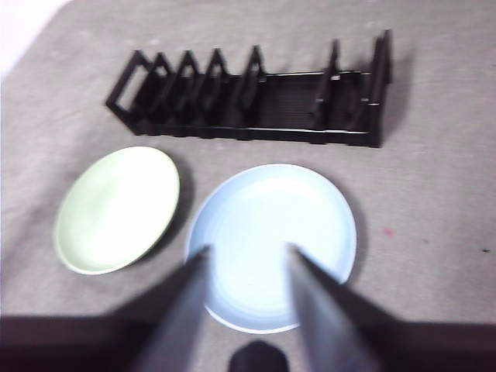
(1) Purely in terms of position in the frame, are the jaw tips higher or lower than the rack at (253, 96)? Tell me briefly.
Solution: In the frame, the jaw tips appear lower than the rack at (253, 96).
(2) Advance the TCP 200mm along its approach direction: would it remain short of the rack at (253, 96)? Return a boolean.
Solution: True
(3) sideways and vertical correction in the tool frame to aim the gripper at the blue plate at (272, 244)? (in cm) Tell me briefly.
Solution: Move 2.2cm right and 14.5cm down.
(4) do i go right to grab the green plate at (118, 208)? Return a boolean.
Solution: False
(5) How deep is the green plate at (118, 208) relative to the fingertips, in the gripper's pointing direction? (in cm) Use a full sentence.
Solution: The fingertips would draw level with the green plate at (118, 208) after a forward move of 36.3cm.
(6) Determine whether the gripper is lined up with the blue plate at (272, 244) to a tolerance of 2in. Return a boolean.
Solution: False
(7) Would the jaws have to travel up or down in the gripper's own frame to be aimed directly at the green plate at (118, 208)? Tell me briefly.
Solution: Move the gripper down.
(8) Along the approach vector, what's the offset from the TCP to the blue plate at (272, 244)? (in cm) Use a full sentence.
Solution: The forward offset of the blue plate at (272, 244) from the gripper's fingertips along the gripper's axis is 24.7cm.
